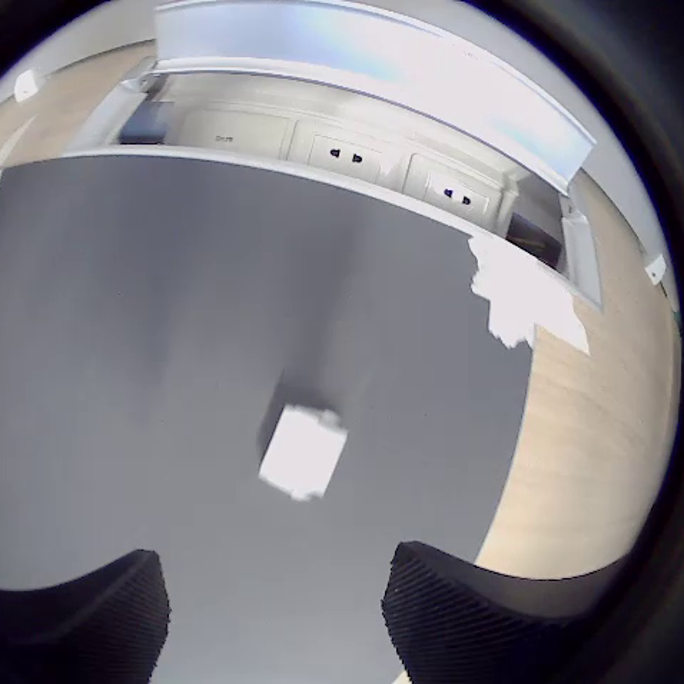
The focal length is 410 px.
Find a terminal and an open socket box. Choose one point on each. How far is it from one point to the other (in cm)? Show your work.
Terminal: at (302, 452), depth: about 13.7 cm
Open socket box: at (357, 142), depth: about 24.8 cm
Offset in the image plane: about 19.2 cm
Depth offset = 24.8 - 13.7 = 11.1 cm
Distance = sqrt(offset in the image plane^2 + depth offset^2) = sqrt(19.2^2 + 11.1^2) = 22.2 cm
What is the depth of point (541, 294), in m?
0.16
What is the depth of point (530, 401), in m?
0.15
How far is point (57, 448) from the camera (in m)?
0.14
